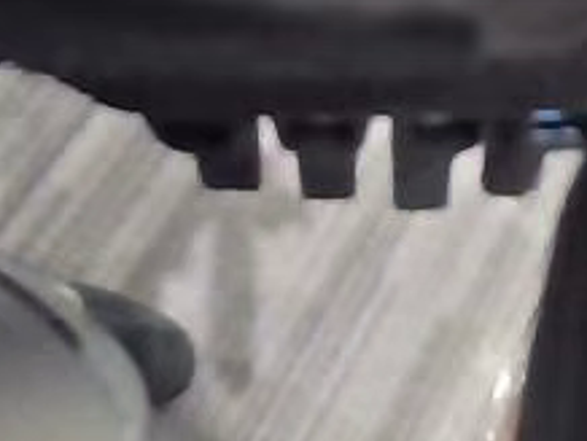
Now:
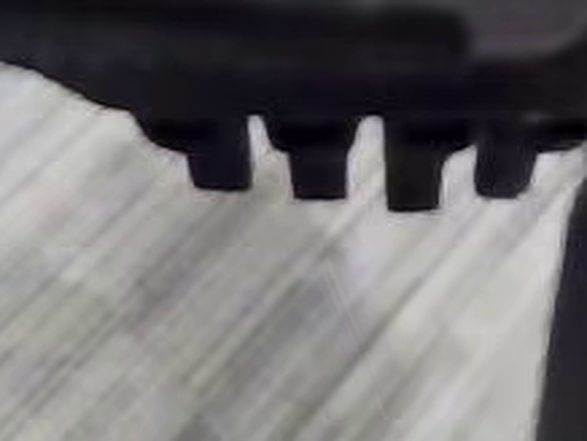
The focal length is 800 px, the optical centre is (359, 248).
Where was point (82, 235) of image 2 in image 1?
out of view
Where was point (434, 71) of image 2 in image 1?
on the gripper
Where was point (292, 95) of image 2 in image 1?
on the gripper
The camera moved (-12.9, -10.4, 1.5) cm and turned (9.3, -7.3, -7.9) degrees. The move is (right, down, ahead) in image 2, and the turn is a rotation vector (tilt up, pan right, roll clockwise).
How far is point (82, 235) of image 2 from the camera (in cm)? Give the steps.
Match in image 1: out of view, so can't triangulate
Depth ~ 57.1 cm
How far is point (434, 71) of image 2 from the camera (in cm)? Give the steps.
Match in image 1: it moves with the camera, so can't triangulate
Depth ~ 6.2 cm
